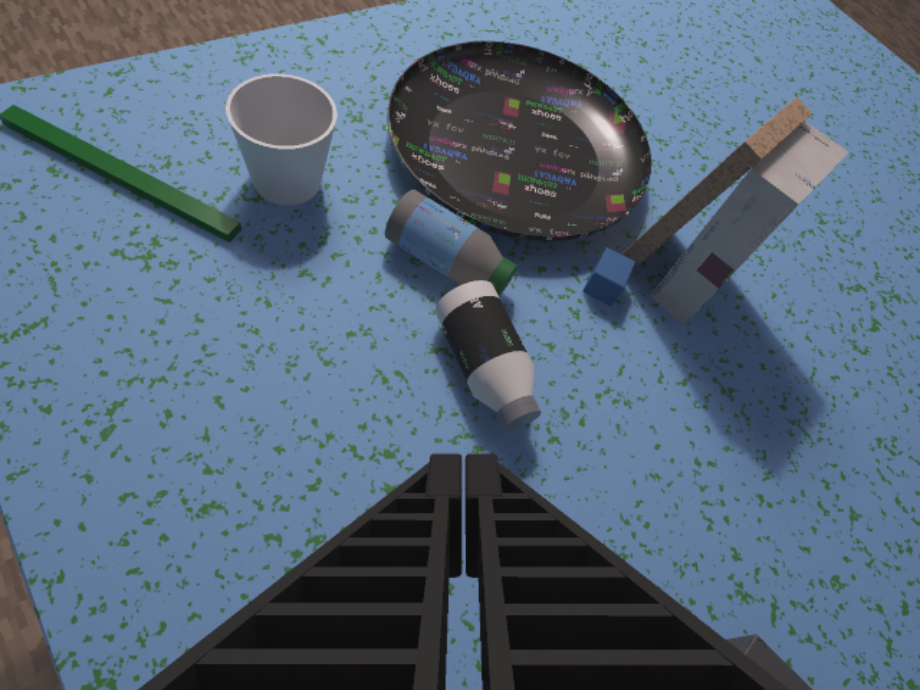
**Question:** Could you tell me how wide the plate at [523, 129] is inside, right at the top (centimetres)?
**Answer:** 26

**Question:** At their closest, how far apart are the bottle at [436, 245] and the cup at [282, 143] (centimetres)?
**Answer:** 7

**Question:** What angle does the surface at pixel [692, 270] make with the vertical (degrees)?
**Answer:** 0

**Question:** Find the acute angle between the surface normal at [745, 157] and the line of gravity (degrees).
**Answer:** 90

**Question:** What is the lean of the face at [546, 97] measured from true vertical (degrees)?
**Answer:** 75

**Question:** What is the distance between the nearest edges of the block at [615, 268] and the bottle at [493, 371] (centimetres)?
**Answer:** 9

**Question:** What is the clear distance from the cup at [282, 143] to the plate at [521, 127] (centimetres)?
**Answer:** 6

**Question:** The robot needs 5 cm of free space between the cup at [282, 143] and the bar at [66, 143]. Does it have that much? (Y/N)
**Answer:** N

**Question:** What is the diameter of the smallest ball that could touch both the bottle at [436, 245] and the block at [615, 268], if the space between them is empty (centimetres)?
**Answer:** 7

